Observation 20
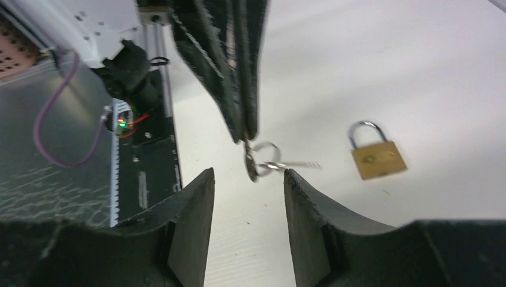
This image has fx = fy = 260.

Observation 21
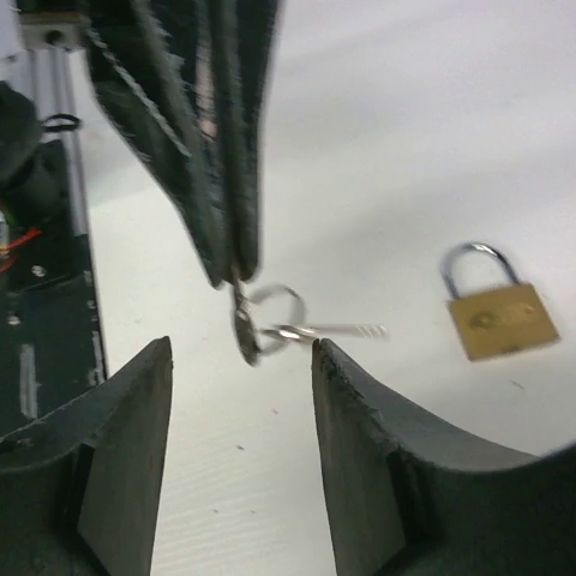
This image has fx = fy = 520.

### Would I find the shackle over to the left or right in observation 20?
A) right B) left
A)

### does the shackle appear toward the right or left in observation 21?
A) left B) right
B)

